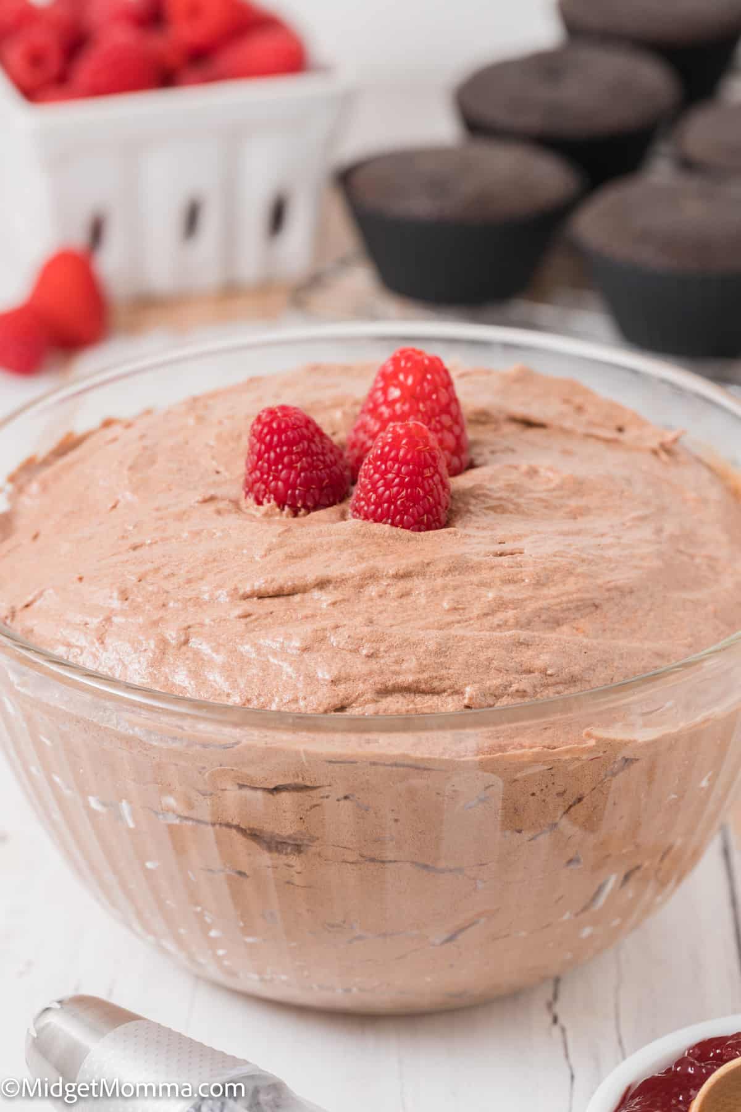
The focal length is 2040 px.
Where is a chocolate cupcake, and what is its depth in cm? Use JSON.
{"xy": [460, 216], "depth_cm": 59.9}
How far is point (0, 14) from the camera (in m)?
0.638
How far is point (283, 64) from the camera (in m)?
0.630
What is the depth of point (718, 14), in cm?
72.3
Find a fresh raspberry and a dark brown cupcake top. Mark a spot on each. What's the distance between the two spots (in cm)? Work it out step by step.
Fresh raspberry: at (412, 401), depth ≈ 40.7 cm
Dark brown cupcake top: at (465, 183), depth ≈ 61.1 cm
Difference across the image ≈ 8.3 cm
Depth difference = 61.1 - 40.7 = 20.4 cm
Straight-line distance = √(difference across the image² + depth difference²) = √(8.3² + 20.4²) = 22.0 cm
